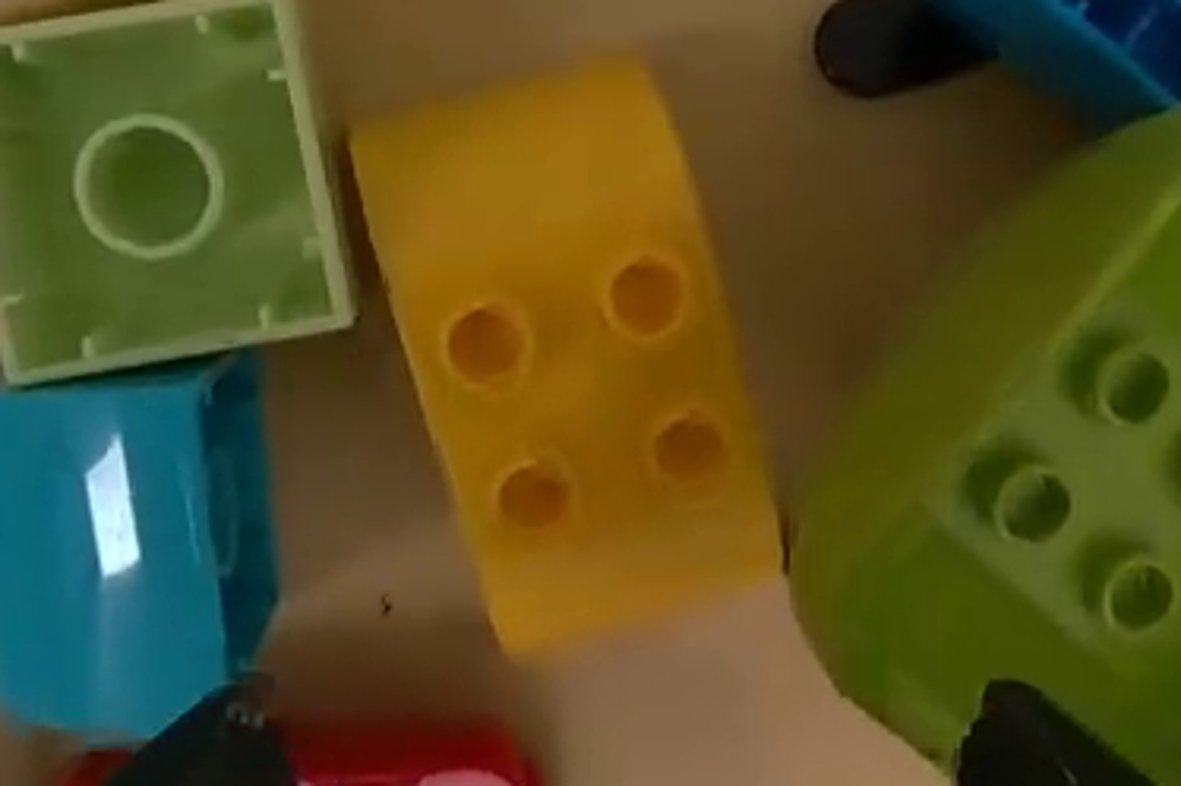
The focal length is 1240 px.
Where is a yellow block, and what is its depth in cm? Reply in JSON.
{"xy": [582, 355], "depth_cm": 12.4}
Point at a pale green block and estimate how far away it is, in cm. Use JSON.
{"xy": [146, 181], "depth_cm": 11.9}
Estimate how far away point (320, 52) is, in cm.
13.6
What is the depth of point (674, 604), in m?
0.131
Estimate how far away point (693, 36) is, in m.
0.141
